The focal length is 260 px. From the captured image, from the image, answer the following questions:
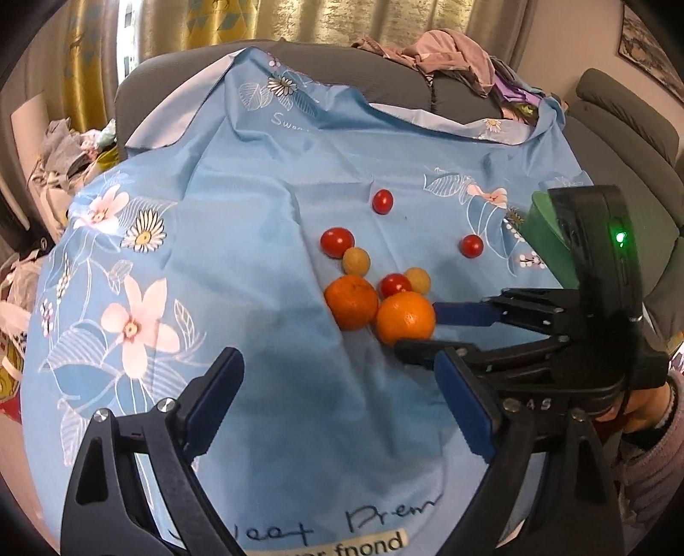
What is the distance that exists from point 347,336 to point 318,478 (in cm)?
10.7

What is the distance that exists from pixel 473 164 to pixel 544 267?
13.67 inches

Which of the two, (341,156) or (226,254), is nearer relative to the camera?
(226,254)

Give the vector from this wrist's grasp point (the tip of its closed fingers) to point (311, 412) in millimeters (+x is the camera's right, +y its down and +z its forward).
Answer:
(-20, 51, 22)

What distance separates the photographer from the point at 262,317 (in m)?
0.19

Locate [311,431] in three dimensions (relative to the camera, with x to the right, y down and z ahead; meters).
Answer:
(-0.020, 0.096, 0.145)

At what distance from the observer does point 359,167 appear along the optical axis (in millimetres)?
347

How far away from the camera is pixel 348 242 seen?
9.43 inches

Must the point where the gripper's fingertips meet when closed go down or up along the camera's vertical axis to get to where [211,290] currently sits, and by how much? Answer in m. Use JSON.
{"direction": "up", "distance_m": 0.026}

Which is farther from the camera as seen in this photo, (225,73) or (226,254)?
(225,73)

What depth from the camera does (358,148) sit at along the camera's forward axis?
1.393 ft

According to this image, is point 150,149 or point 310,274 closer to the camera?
point 310,274

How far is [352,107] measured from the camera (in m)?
0.47

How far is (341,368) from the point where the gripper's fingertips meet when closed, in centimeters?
3.0

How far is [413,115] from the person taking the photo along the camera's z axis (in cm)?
52.6

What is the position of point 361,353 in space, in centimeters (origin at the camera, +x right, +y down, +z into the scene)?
(1.3, 5.5, 19.1)

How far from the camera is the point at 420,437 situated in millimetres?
135

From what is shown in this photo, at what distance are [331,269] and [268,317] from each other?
0.251 feet

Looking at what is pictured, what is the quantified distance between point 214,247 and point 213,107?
36.0 centimetres

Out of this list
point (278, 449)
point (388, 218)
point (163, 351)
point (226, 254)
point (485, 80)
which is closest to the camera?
point (278, 449)

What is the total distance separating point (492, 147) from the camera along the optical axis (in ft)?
1.86

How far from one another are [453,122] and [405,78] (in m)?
0.17

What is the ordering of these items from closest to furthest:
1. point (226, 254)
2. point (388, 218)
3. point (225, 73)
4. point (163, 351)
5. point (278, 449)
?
point (278, 449), point (163, 351), point (226, 254), point (388, 218), point (225, 73)

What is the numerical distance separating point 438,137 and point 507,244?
0.42 m

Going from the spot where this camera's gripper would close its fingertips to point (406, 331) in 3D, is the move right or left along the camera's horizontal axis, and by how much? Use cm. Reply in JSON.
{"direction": "right", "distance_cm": 4.4}

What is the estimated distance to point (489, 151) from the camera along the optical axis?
552mm

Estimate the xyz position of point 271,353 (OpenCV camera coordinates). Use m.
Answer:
(-0.051, 0.052, 0.175)
